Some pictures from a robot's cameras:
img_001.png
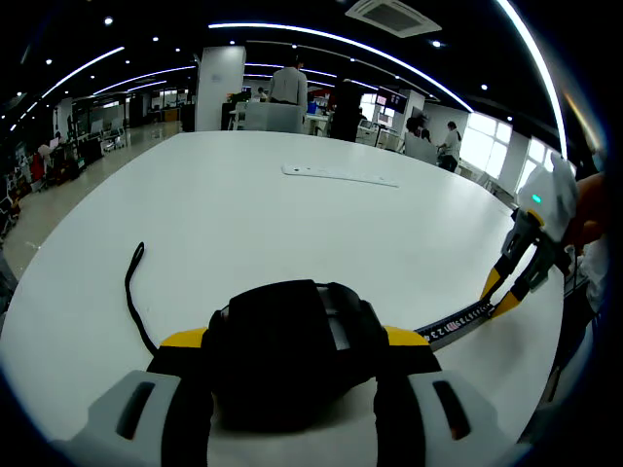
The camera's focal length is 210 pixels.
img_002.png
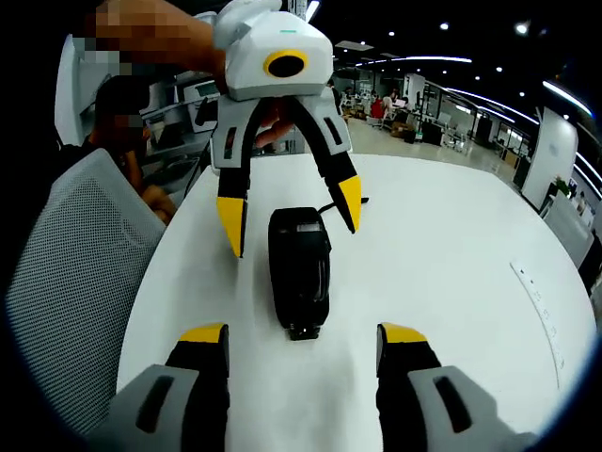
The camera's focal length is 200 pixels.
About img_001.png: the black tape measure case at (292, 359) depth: 6 centimetres
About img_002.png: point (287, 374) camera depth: 13 centimetres
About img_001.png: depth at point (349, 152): 73 centimetres
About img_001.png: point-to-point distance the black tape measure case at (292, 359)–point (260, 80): 764 centimetres
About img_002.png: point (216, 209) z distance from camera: 31 centimetres
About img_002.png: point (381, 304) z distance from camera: 18 centimetres
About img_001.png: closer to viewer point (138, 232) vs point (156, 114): Point (138, 232)
